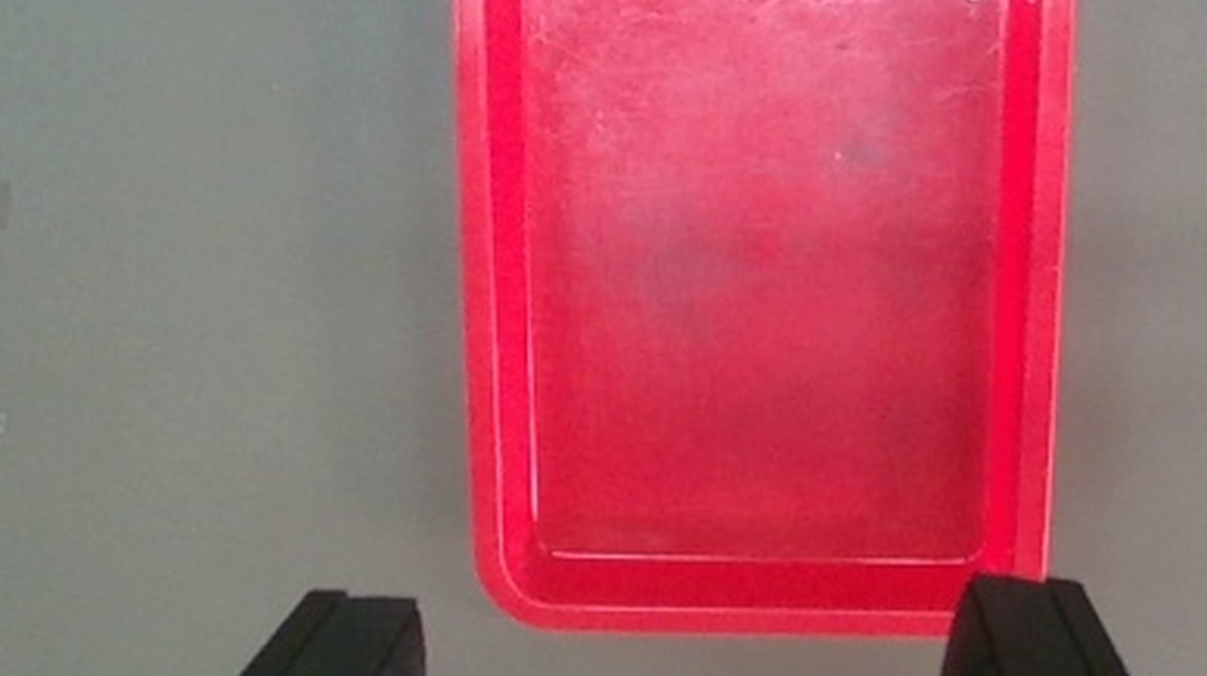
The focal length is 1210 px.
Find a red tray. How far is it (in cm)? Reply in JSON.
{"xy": [767, 128], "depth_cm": 54.6}
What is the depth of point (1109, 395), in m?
0.56
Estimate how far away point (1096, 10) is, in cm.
53.4
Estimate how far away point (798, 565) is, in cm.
57.8
